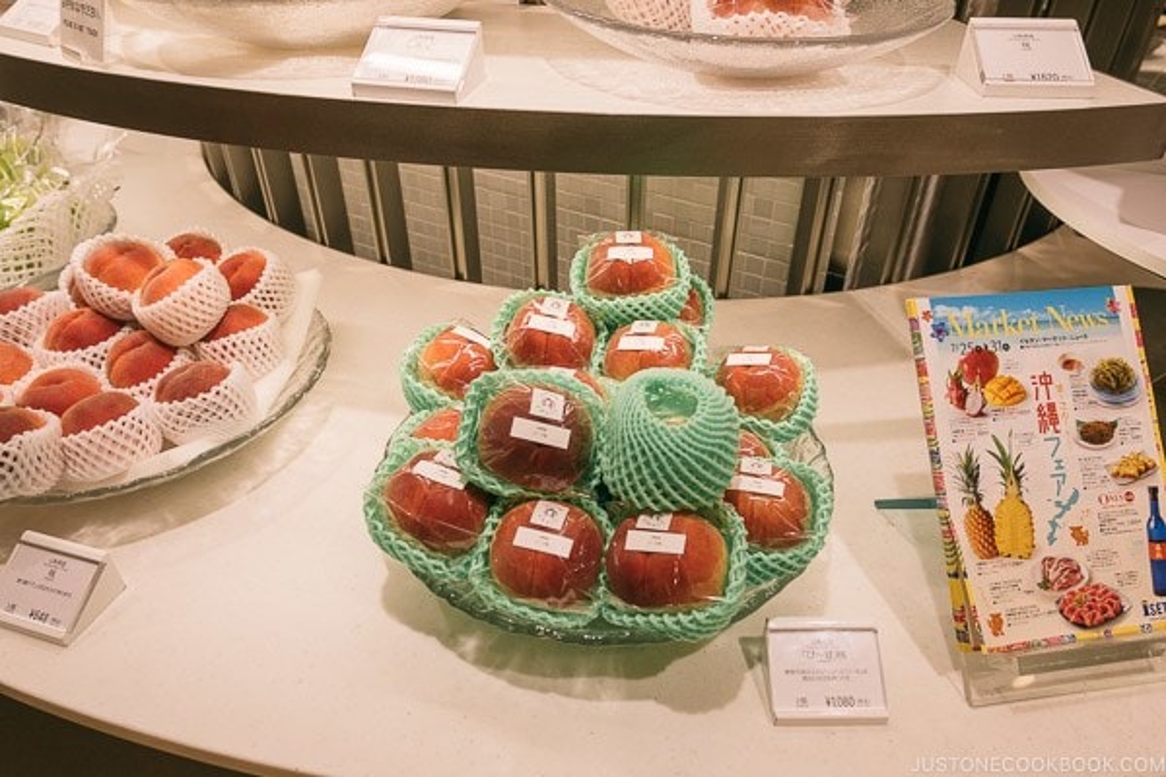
> If you stretched a string from the glass serving platter at <603, 628> straight to the white foam fruit net at <210, 410>, how long would it be? Use a full sentence.
A straight line from the glass serving platter at <603, 628> to the white foam fruit net at <210, 410> would be 0.377 m long.
> depth from camera for the glass serving platter at <603, 628>
Use a full sentence.
The glass serving platter at <603, 628> sits 0.892 m from the camera.
> the depth at the price sign holder at <1025, 59>? Use a full sentence.
The distance between the lens and the price sign holder at <1025, 59> is 0.864 m.
> How far from the spot at pixel <999, 490> is the price sign holder at <1025, 59>? Use a full sentence.
Between the price sign holder at <1025, 59> and the spot at pixel <999, 490>, the distance is 0.304 m.
> Would you say the spot at pixel <999, 490> is behind the spot at pixel <129, 519>, depth-wise, from the camera's view?
no
> The white foam fruit net at <210, 410> further away than the spot at pixel <665, 496>?
yes
> What's the camera's distance to the spot at pixel <537, 661>? Use a full sentence.
The estimated depth of the spot at pixel <537, 661> from the camera is 0.926 m.
> How far do you reckon the spot at pixel <665, 496> is from the spot at pixel <129, 519>? Use a full sentence.
The spot at pixel <665, 496> and the spot at pixel <129, 519> are 0.473 m apart.
